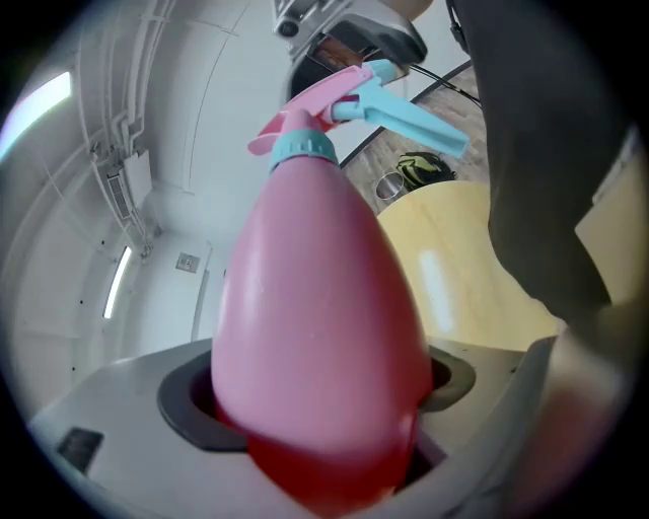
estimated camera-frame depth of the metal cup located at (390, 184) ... 1.321 meters.
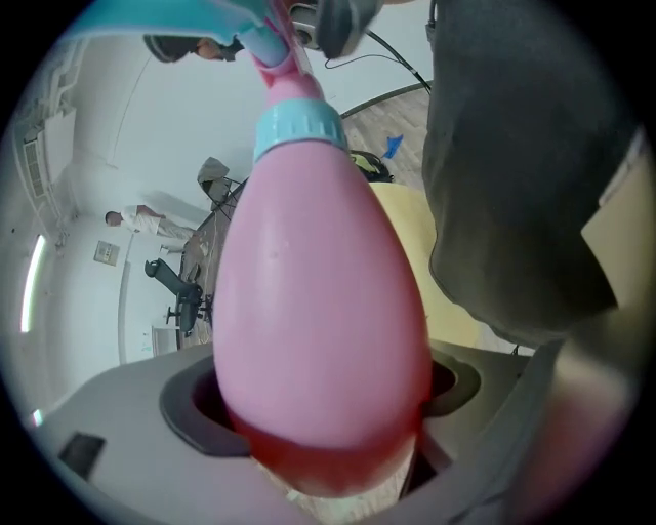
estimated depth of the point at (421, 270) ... 0.380 meters.
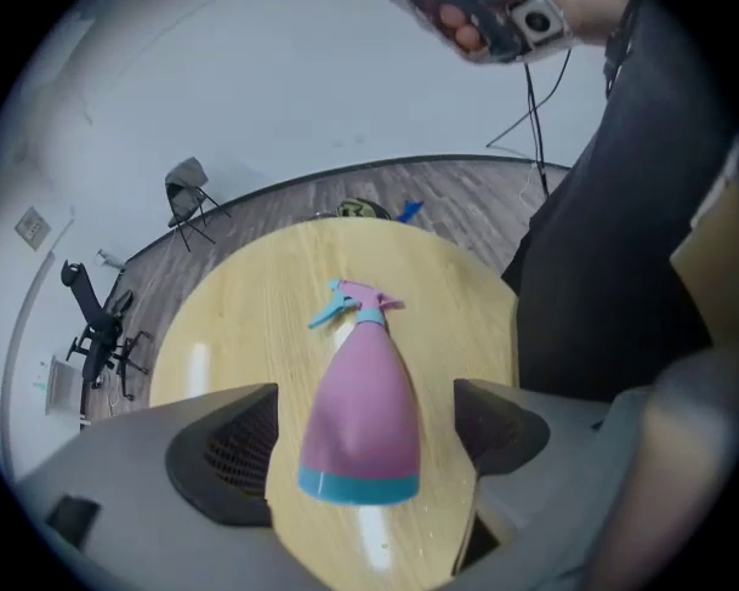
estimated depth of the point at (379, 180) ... 2.015 meters.
